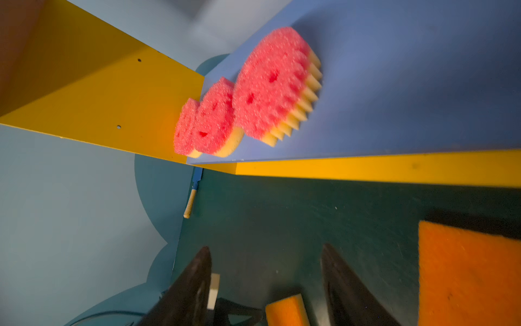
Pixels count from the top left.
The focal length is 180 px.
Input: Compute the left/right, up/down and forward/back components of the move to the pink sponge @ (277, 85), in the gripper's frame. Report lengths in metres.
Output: The hand-frame displacement from the fingertips to the pink sponge @ (277, 85) is 0.016 metres to the right, 0.061 metres up and 0.111 metres forward.
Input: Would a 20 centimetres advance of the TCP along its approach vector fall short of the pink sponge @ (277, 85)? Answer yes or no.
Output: No
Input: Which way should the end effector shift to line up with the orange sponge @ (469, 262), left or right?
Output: Pretty sure it's right.
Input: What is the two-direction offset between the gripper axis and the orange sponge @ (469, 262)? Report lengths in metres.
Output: The gripper should go 0.184 metres to the right and 0.069 metres down.
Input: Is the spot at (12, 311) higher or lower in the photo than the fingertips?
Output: In the photo, the spot at (12, 311) appears lower than the fingertips.
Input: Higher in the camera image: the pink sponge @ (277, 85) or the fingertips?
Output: The pink sponge @ (277, 85) is higher in the camera image.
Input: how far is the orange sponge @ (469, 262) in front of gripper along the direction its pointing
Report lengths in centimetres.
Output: Close to 3.9 centimetres.
